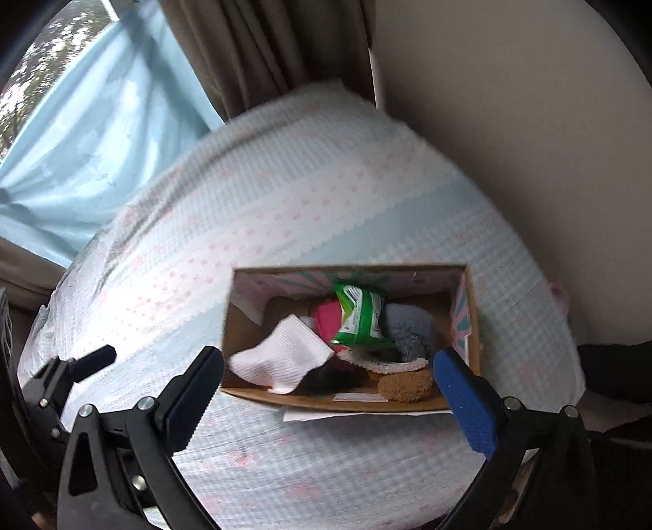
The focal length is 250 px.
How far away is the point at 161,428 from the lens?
6.7 centimetres

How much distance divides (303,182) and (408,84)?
0.480 meters

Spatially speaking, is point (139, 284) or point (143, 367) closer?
point (143, 367)

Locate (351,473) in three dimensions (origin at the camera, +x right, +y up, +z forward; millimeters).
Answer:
(39, -289, 288)

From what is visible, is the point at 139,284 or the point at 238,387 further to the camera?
the point at 139,284

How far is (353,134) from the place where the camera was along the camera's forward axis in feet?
1.700

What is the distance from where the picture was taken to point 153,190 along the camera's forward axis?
552 millimetres

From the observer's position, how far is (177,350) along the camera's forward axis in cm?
42.1

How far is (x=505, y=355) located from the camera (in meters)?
0.299

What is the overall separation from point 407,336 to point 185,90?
3.280 feet

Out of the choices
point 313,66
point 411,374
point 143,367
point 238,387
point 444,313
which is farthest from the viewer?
point 313,66

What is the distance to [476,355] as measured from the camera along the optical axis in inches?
9.16

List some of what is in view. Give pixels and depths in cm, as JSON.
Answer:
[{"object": "cardboard box", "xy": [345, 406], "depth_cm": 24.6}]

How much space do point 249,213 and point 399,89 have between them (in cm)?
61.0

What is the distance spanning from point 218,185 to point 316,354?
47.4 centimetres

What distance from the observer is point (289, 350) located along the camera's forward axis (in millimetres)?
296

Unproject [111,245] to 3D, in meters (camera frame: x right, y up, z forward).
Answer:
(-0.646, 0.099, 0.548)

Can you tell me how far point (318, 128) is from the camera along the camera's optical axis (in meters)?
0.546
